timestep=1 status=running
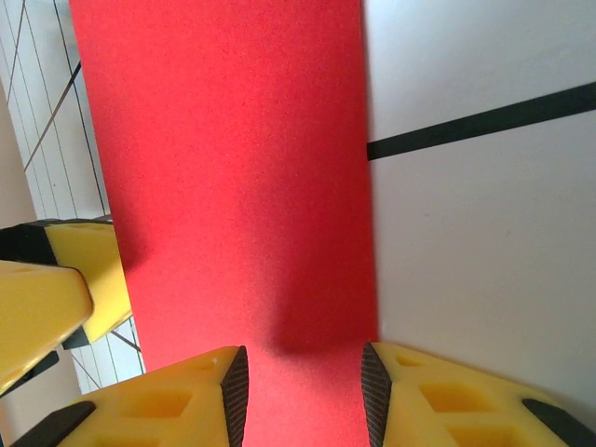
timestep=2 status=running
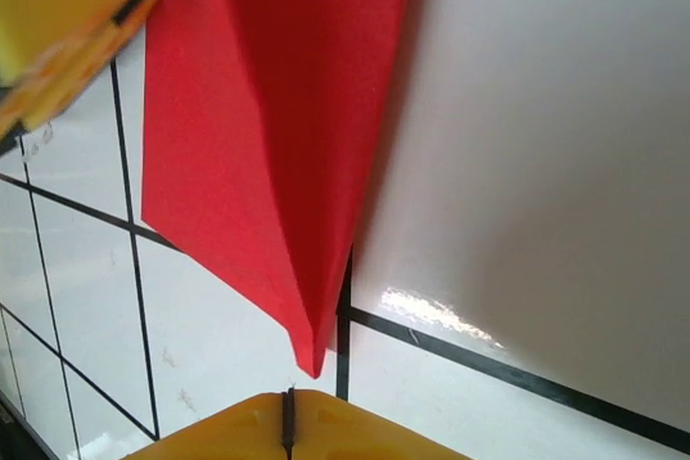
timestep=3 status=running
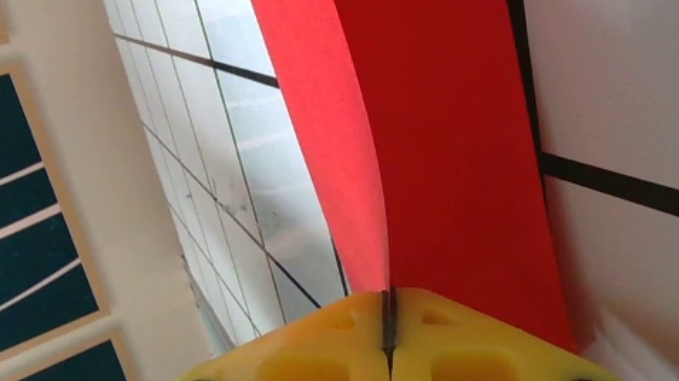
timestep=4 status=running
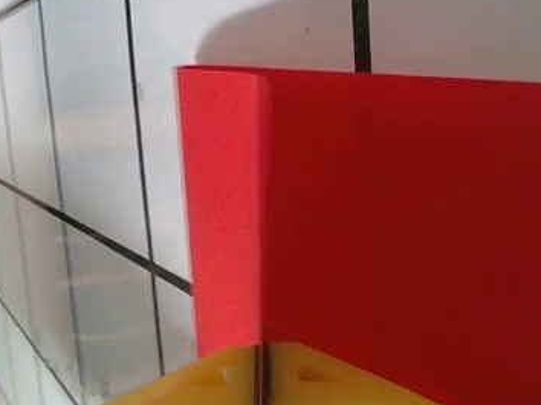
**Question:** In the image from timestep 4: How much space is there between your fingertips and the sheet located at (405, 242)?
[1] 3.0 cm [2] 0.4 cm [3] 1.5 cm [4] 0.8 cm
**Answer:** 1

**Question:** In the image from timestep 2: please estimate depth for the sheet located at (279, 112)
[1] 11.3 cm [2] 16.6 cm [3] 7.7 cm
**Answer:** 1

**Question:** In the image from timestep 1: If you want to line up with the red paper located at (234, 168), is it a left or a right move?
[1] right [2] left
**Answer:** 2

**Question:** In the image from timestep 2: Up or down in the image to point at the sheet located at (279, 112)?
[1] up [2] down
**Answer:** 1

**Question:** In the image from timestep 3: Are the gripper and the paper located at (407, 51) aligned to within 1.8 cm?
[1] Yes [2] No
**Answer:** 2

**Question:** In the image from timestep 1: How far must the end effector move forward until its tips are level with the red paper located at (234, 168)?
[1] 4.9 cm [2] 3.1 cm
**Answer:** 2

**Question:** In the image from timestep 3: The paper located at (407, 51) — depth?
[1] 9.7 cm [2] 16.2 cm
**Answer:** 1

